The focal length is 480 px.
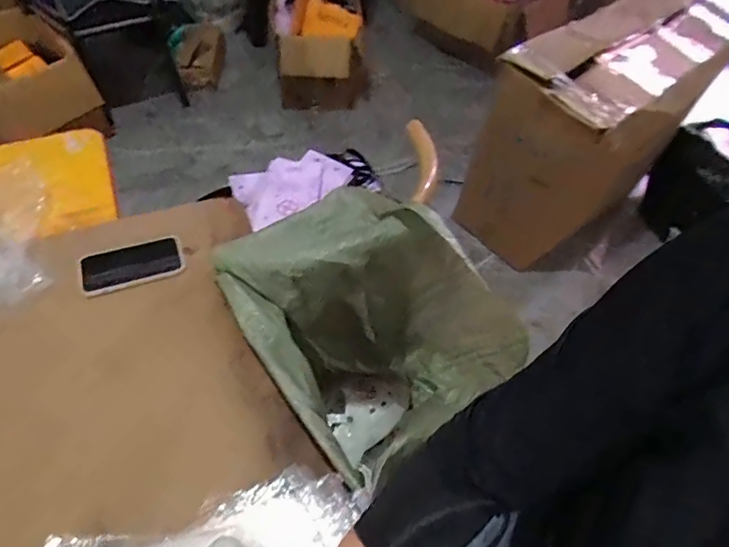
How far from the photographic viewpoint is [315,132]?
1.919 m

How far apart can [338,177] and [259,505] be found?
0.679 meters

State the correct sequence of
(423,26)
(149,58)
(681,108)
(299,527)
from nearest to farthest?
(299,527) → (681,108) → (149,58) → (423,26)

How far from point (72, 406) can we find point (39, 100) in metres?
1.246

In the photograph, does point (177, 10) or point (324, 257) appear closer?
point (324, 257)

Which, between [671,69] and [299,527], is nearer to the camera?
[299,527]

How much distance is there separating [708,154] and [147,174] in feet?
5.973

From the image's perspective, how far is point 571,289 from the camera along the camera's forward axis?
146.7cm

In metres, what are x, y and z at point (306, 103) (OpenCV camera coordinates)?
(-0.221, -0.644, 1.818)

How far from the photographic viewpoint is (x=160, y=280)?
2.438 ft

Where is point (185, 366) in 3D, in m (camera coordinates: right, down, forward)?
(-0.268, 0.139, 0.721)

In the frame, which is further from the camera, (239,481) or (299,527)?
(239,481)

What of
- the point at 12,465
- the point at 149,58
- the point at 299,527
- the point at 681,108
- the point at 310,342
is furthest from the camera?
the point at 149,58

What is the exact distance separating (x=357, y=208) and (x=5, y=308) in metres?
0.559

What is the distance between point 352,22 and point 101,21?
2.612ft

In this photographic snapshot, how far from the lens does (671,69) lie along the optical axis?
138.6 cm

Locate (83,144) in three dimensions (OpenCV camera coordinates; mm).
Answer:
(-548, -252, 938)

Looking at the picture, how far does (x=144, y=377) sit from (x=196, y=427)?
0.106 metres

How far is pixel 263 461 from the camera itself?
0.708 metres

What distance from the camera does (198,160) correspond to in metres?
1.708

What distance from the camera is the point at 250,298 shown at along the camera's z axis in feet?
2.454

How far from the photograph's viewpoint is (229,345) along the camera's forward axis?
28.96 inches

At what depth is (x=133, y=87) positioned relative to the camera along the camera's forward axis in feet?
5.749
